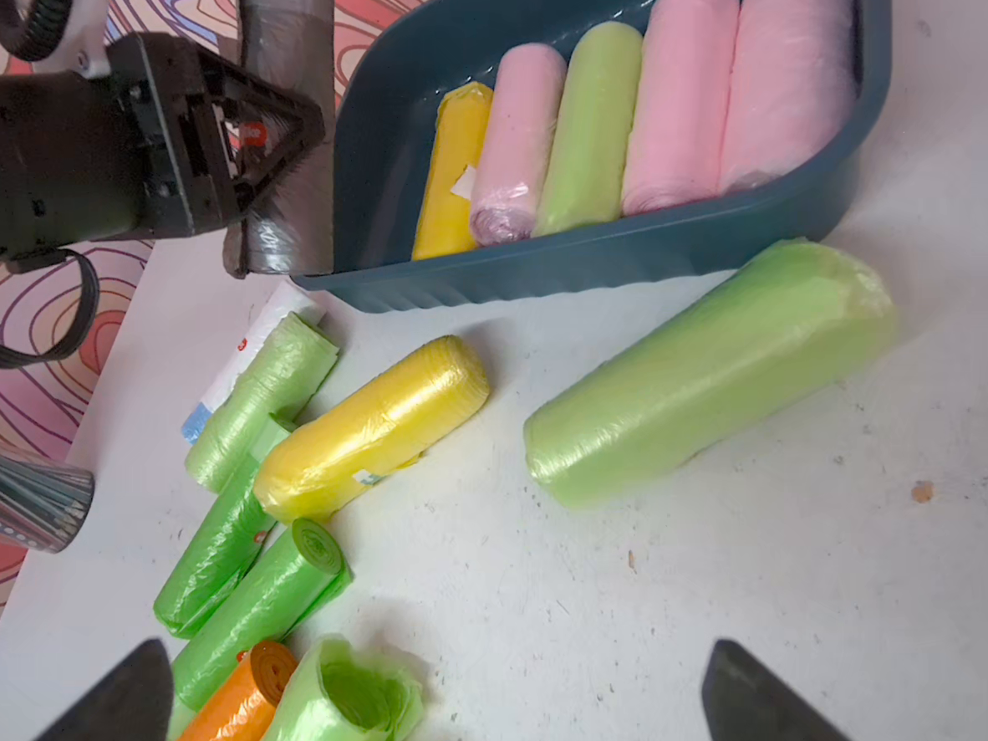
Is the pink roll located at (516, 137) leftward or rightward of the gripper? right
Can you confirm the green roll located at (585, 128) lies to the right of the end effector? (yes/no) yes
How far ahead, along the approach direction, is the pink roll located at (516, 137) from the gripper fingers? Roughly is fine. Looks like 31 cm.
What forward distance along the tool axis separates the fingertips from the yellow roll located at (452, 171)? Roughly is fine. 34 cm more.
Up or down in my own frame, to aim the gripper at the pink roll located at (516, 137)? It's up in the gripper's frame.
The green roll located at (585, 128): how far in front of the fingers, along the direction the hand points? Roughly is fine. Roughly 28 cm ahead of the tips.
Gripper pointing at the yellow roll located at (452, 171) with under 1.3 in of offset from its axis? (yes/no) yes
